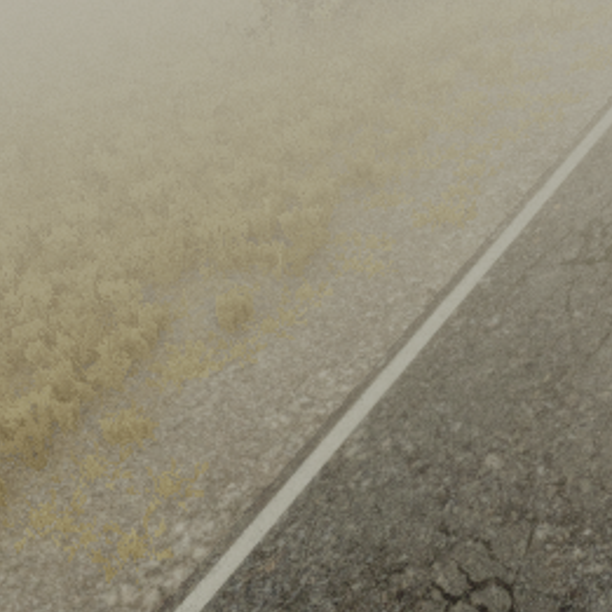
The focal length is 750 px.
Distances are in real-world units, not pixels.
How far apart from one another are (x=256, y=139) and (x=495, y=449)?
7.20 meters

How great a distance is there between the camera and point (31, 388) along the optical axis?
7864 millimetres

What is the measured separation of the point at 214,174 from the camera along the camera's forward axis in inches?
451

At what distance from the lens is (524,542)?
5.29 metres

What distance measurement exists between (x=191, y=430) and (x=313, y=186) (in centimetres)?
448

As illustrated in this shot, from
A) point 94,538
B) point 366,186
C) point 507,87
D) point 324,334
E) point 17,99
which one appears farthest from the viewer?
point 17,99

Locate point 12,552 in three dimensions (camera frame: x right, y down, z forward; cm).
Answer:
(-248, 209, 583)

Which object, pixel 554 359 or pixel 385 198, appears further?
pixel 385 198

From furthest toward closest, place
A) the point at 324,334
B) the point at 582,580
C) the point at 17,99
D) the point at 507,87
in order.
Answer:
the point at 17,99
the point at 507,87
the point at 324,334
the point at 582,580

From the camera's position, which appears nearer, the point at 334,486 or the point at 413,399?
the point at 334,486

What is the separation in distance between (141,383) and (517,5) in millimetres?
11306

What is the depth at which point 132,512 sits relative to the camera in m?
6.11

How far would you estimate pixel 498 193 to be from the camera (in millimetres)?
10069

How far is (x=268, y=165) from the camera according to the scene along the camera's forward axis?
450 inches

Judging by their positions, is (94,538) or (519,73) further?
(519,73)

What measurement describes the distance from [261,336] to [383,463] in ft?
8.07

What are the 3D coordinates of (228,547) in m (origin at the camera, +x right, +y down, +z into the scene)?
(-0.60, 1.85, 5.55)

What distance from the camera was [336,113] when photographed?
1266 centimetres

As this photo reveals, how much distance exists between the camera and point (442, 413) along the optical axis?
652cm

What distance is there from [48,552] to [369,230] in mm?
5662

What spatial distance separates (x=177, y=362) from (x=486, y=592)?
13.2 ft

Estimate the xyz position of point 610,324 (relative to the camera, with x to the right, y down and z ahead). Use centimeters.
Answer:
(253, 23, 724)

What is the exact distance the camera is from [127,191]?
11602 mm
